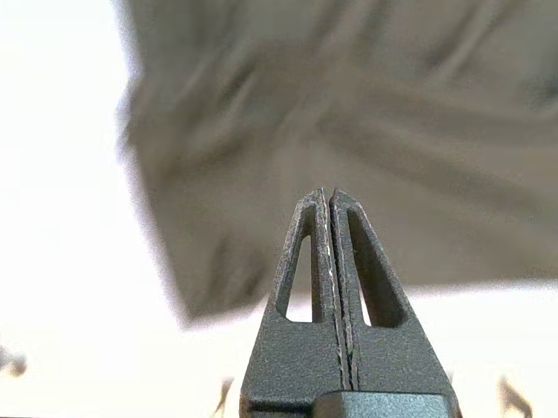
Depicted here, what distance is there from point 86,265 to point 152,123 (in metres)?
0.087

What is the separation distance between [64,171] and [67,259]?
4.9cm

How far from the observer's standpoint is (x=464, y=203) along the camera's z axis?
0.208 meters

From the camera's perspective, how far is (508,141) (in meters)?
0.205

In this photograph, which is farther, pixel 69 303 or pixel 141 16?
pixel 69 303

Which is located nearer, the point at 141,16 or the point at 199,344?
the point at 141,16

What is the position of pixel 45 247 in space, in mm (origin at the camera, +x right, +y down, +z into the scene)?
(-128, 21, 220)

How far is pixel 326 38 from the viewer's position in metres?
0.196

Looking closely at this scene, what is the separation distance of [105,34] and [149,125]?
0.163ft

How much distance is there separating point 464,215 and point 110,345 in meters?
0.217

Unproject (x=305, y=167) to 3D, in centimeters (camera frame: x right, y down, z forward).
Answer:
(1.4, -2.2, 20.9)

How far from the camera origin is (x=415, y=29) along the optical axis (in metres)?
0.191

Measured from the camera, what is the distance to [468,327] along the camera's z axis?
0.227m

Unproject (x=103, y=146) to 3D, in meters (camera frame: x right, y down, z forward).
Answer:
(-0.090, -0.032, 0.206)

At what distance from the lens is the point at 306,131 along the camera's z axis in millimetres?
209

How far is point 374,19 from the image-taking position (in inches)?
7.38

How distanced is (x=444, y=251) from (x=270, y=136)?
0.114m

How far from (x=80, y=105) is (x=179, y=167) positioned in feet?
0.191

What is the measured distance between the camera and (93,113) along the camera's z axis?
205mm

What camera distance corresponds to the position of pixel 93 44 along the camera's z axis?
0.665 feet
